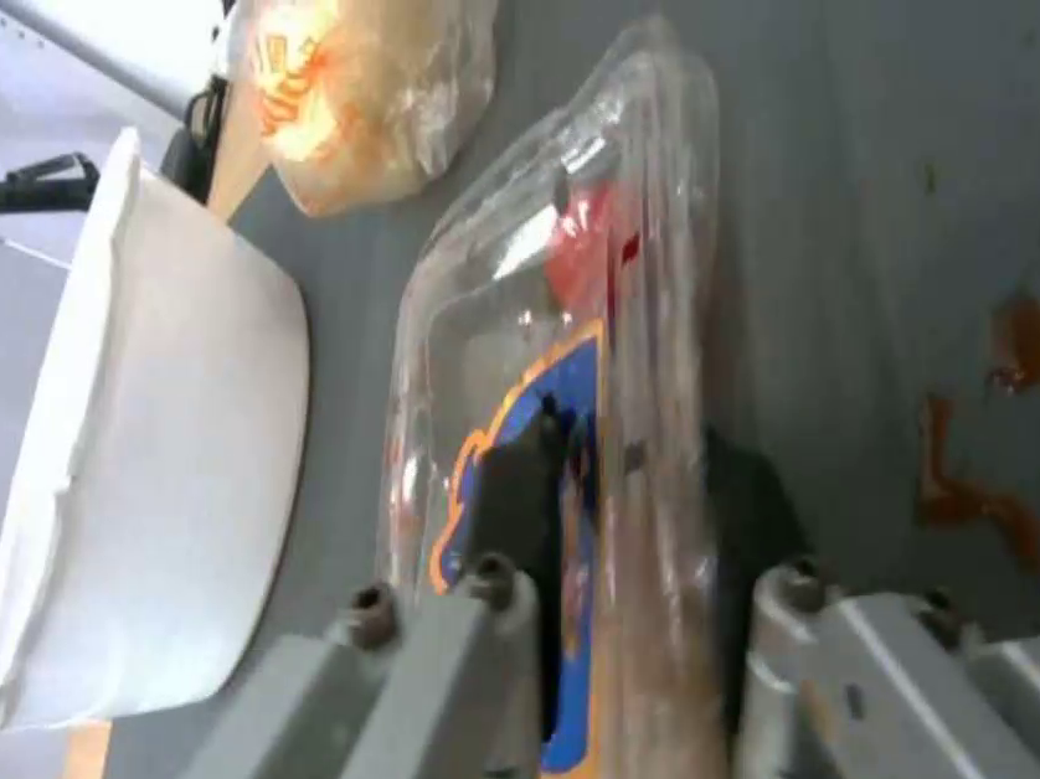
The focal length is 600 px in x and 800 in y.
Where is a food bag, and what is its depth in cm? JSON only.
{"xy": [372, 88], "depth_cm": 21.0}
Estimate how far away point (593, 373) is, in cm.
13.7
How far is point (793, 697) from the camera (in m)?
0.08
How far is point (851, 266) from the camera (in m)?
0.12
